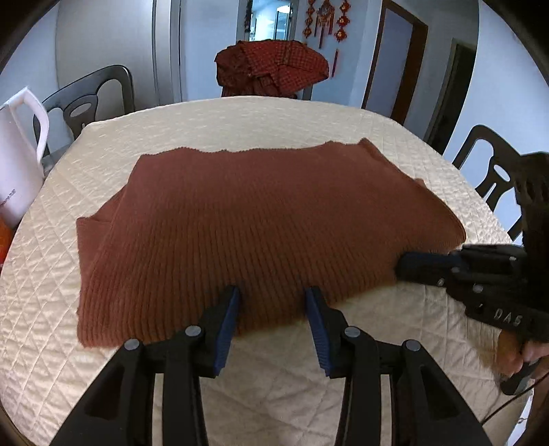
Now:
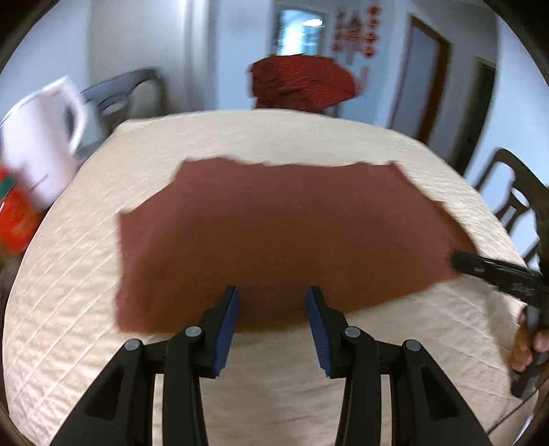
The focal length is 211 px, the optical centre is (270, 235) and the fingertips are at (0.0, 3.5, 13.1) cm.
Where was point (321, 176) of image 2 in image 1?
[290, 160]
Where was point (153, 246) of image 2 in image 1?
[116, 250]
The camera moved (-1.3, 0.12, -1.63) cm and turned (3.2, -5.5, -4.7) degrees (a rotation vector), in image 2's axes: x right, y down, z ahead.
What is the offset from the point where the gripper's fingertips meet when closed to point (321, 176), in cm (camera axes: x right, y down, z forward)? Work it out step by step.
In image 1: (290, 160)
Lens distortion: small
Corrected for the turn = (290, 160) rotated by (-3.2, 5.5, 4.7) degrees = (316, 175)
Shift in x = 316 - 321 = -5 px, too small to triangulate
Estimated depth ~ 24.9 cm
Right of the camera ~ 6.2 cm
Down from the camera ~ -7.3 cm
Offset = (right, down, depth) - fingertips = (6.2, -7.3, 24.9) - (0.0, 3.5, 13.1) = (6.2, -10.8, 11.8) cm
Would closing now pinch that exact spot? no
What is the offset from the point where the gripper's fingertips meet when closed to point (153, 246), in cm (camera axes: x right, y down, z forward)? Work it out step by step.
In image 1: (116, 250)
Lens distortion: too large to triangulate
Estimated depth ~ 14.7 cm
Right of the camera ~ -9.2 cm
Down from the camera ~ 0.8 cm
Offset = (right, down, depth) - fingertips = (-9.2, 0.8, 14.7) - (0.0, 3.5, 13.1) = (-9.2, -2.7, 1.6) cm
Would closing now pinch that exact spot? no
